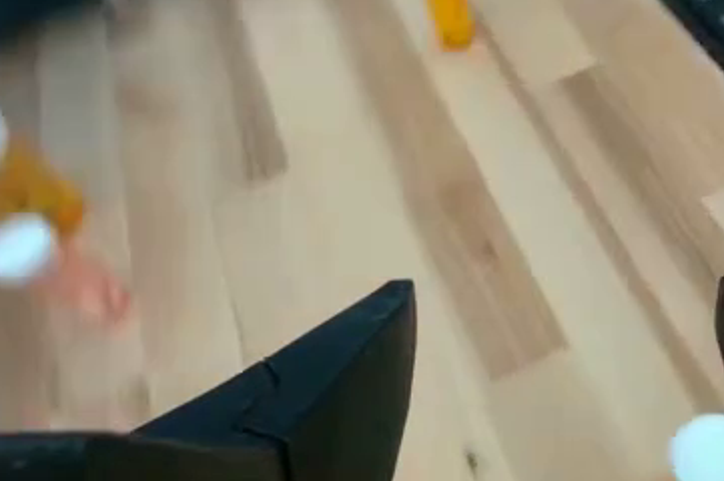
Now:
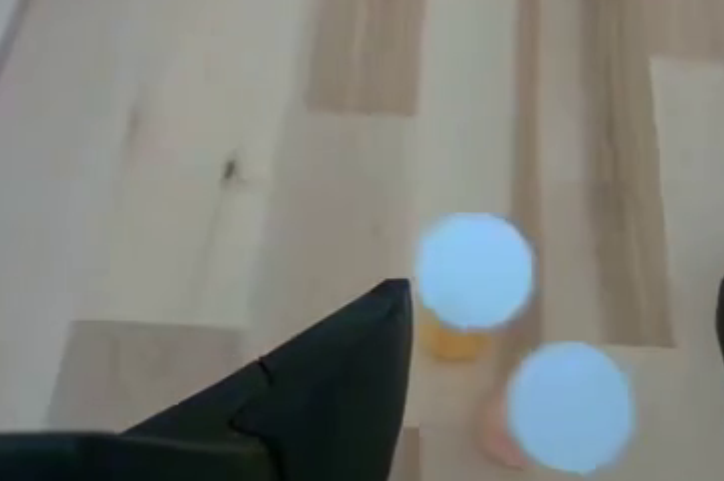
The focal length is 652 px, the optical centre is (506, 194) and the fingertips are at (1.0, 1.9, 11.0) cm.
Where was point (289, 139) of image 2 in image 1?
[496, 411]
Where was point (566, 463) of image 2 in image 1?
out of view
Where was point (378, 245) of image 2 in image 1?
[605, 459]
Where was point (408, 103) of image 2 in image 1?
[557, 335]
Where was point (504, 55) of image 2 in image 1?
[600, 258]
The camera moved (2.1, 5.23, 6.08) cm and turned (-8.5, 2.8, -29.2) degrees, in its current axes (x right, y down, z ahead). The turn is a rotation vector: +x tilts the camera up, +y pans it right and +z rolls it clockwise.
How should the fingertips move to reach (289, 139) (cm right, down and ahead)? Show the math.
Match in image 1: (496, 411)
Lens distortion: small
With the camera's turn undone = (496, 411) rotated by (8.5, -2.8, 29.2) degrees = (388, 274)
Parallax in y = 274 - 139 = 135 px
Pixels from centre = 274 - 194 = 80 px
Depth = (focal length · move down - pixels from centre · move ahead) / parallax = (652 · 5.23 - 80 · 6.08) / 135 = (3409.96 - 486.4) / 135 = 2923.56 / 135 = 21.7 cm
Right of the camera = (x - centre x) · depth / focal length = (289 - 506) · 21.7 / 652 = -7.2 cm
Down from the camera = (y - centre y) · depth / focal length = (139 - 194) · 21.7 / 652 = -1.8 cm
Offset = (right, down, depth) - fingertips = (-7.2, -1.8, 21.7) - (1.0, 1.9, 11.0) = (-8.2, -3.7, 10.7) cm
If I closed now, would that point be between the fingertips? no
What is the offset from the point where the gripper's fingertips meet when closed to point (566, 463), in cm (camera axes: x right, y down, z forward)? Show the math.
Match in image 1: out of view, so can't triangulate
Depth by eye ≈ 12.9 cm
Right of the camera = (x - centre x) · depth / focal length = (566 - 506) · 12.9 / 652 = 1.2 cm
Down from the camera = (y - centre y) · depth / focal length = (463 - 194) · 12.9 / 652 = 5.3 cm
Offset = (right, down, depth) - fingertips = (1.2, 5.3, 12.9) - (1.0, 1.9, 11.0) = (0.2, 3.4, 1.9) cm
If I closed now, would that point be between the fingertips? no
